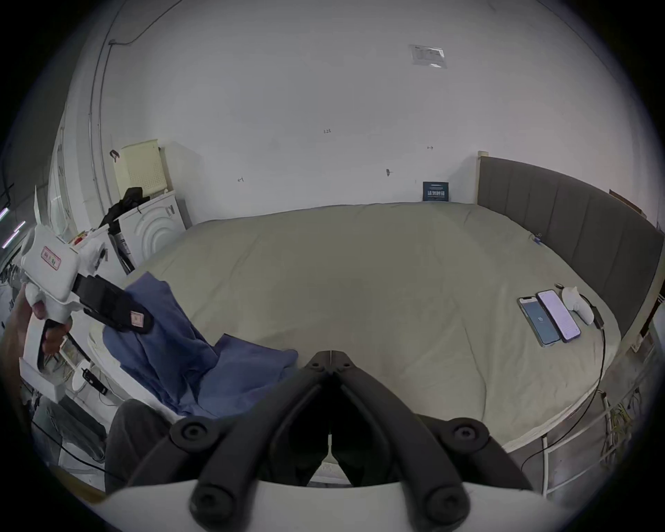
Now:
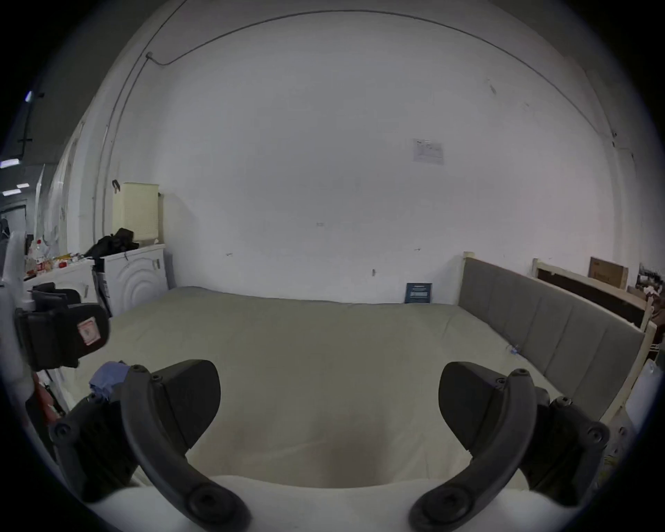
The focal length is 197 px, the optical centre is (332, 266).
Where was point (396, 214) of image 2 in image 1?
[403, 114]
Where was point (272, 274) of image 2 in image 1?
[286, 188]
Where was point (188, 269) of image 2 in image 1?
[201, 206]
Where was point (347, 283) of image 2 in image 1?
[362, 185]
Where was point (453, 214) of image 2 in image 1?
[462, 115]
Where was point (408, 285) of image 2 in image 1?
[425, 184]
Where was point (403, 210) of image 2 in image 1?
[410, 110]
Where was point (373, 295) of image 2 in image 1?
[389, 196]
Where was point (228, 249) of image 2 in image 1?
[238, 175]
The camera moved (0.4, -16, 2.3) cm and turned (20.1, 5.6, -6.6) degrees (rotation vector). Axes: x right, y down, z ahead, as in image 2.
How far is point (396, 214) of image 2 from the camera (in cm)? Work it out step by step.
Match in image 1: (403, 114)
Lens distortion: too large to triangulate
Estimated depth ≈ 112.3 cm
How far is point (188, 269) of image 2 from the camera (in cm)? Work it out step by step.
Match in image 1: (201, 206)
Lens distortion: too large to triangulate
Estimated depth ≈ 129.4 cm
